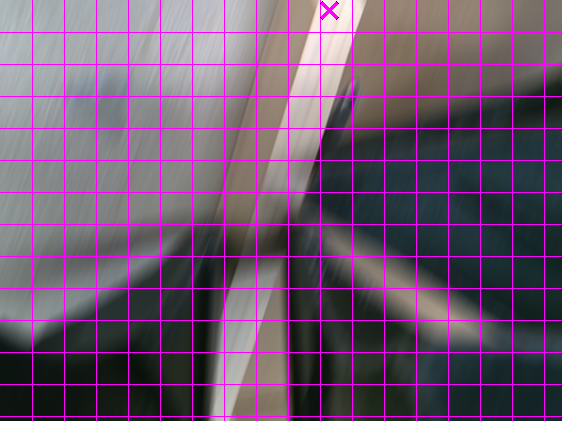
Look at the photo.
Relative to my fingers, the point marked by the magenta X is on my right.
